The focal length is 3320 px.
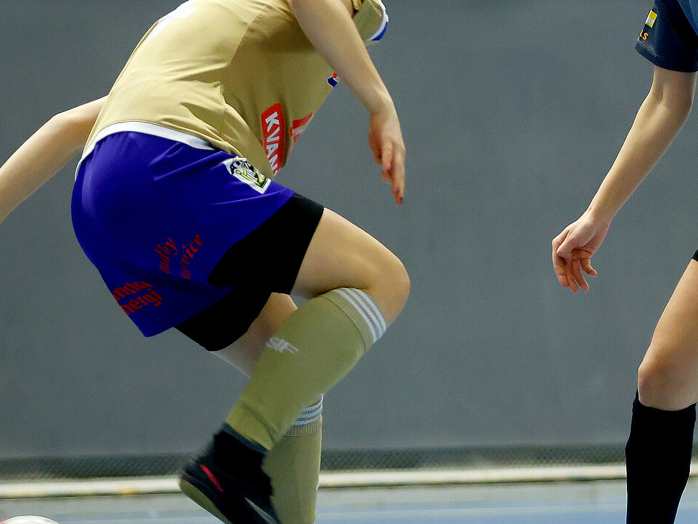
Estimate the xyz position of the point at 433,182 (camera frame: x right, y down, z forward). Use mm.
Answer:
(335, -315, 13203)

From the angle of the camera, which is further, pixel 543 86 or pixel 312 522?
pixel 543 86

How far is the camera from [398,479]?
13.0m

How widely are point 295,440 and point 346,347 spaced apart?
37 centimetres

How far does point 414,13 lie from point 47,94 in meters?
1.59

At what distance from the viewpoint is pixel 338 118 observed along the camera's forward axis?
13.0m

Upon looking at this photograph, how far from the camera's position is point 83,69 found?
12.6 meters

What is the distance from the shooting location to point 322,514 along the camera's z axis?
1222 cm

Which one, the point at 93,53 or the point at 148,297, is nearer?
the point at 148,297

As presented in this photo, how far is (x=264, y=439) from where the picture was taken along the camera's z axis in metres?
6.12

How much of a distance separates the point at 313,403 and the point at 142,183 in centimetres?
62

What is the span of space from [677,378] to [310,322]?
144 cm

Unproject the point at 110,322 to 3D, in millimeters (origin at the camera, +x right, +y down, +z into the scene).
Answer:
(-897, 228, 12516)

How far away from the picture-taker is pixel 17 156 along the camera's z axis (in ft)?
23.3

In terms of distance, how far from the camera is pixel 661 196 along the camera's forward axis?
44.6ft

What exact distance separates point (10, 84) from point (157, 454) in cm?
150

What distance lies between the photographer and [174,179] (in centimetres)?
620

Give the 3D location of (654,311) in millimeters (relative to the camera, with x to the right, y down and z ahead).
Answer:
(1240, 203, 13450)

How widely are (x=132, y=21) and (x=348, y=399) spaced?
5.51ft

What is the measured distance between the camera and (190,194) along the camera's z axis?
619cm

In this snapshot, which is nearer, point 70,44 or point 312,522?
point 312,522
